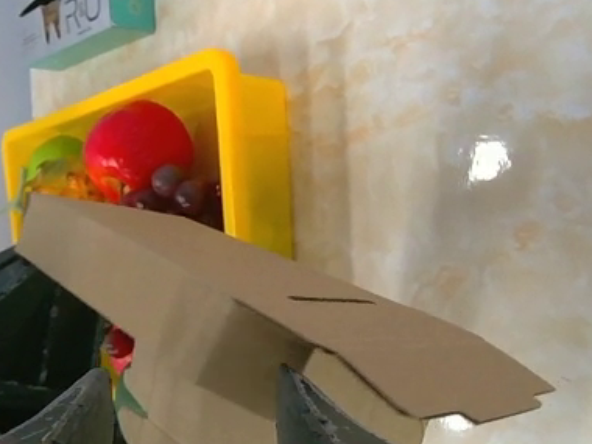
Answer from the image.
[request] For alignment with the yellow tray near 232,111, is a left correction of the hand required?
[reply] no
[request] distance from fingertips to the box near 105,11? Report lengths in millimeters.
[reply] Around 411 millimeters to the box near 105,11.
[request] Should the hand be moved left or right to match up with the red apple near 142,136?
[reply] From what I can see, left.
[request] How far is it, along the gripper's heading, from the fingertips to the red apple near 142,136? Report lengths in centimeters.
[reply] 26.6 centimeters or so.
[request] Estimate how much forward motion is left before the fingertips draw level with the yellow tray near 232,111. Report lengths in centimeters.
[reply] I'd say 22.3 centimeters.
